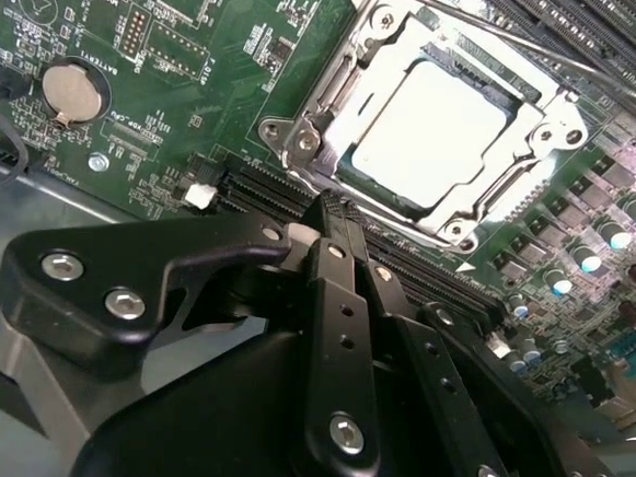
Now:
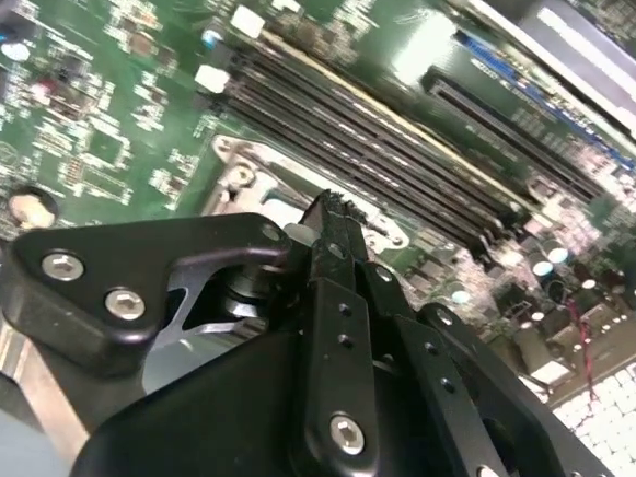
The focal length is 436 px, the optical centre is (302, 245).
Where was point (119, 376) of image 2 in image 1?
on the gripper
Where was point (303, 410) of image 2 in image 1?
on the gripper
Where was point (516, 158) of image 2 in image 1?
out of view
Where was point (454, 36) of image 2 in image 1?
out of view
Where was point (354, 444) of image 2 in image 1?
on the gripper
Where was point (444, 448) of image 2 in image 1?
on the gripper
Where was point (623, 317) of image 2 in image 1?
out of view
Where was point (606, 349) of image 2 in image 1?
out of view
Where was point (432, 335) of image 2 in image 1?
on the gripper
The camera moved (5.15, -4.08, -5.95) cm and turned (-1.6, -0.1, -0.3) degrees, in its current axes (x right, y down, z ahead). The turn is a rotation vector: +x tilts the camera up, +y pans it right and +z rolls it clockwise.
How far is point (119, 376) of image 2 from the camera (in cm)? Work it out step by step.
Same point in image 1: it moves with the camera, so can't triangulate
Depth ~ 6.9 cm
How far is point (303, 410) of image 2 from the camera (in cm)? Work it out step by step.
Same point in image 1: it moves with the camera, so can't triangulate
Depth ~ 6.4 cm
